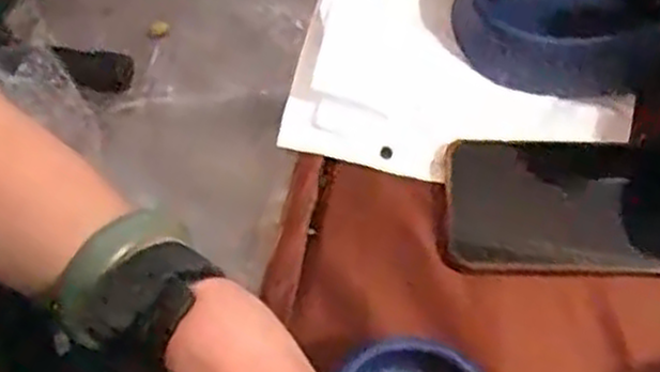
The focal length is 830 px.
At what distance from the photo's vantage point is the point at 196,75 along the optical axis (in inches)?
51.43

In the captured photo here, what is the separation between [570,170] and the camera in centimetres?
45.1

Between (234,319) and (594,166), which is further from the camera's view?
(594,166)

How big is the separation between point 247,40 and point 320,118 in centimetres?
89.4

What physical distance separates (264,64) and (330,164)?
2.787 feet

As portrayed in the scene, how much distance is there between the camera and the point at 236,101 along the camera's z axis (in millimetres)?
1269

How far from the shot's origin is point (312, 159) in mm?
462

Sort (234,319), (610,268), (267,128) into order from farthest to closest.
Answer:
1. (267,128)
2. (610,268)
3. (234,319)

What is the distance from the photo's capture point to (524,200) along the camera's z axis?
0.448 metres

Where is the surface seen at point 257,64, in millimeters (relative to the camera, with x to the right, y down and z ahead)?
(-114, -190, 1293)

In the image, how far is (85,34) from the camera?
1.322 m

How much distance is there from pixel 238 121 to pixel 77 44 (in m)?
0.289

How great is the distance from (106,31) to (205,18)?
0.523 feet

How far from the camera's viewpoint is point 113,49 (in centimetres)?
130.2

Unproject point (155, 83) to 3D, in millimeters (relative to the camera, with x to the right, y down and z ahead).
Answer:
(-268, -157, 1280)

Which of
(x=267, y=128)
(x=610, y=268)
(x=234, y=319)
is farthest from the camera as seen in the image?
(x=267, y=128)

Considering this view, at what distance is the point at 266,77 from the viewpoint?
1.264m

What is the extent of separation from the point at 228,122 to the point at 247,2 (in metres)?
0.221

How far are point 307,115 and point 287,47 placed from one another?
85.0cm

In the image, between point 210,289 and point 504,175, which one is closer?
point 210,289

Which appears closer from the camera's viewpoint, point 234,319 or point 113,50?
point 234,319

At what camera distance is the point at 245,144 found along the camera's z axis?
1268mm

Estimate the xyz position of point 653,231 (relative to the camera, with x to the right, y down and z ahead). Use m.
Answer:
(0.169, 0.024, 0.429)
